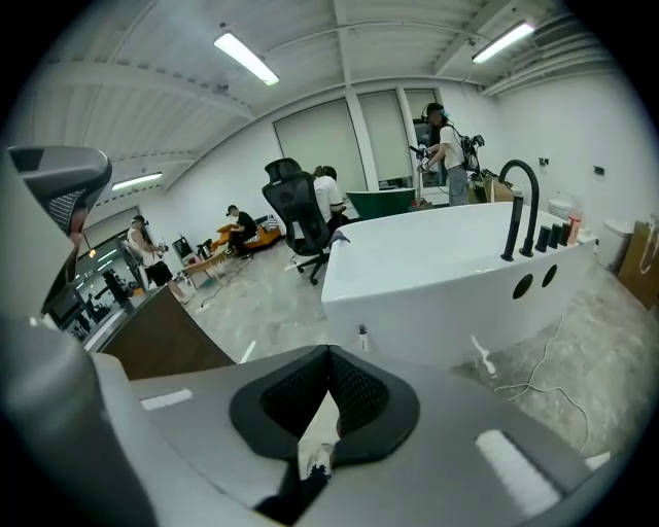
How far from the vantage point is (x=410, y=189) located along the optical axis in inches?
86.53

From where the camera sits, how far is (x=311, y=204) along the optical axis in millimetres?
1160

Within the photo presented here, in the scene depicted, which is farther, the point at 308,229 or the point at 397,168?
the point at 397,168

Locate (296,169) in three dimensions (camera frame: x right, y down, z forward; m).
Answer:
(-0.249, -0.712, 1.014)

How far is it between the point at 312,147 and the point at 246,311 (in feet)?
9.887

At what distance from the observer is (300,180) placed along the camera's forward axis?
102.4 centimetres

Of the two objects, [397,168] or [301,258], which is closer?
[301,258]

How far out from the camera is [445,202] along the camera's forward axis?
2636 mm

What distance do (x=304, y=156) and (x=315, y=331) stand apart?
3112mm

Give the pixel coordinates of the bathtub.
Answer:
(452, 270)

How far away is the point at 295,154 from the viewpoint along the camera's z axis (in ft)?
8.703

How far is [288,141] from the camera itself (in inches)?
99.45

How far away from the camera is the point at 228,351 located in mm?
955

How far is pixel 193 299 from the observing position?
6.349ft

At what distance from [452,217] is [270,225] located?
9.830 ft

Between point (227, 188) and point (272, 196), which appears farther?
point (227, 188)

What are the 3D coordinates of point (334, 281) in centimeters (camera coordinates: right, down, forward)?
(1.2, 4.5, 46.8)

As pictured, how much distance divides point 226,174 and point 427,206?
3.957 m
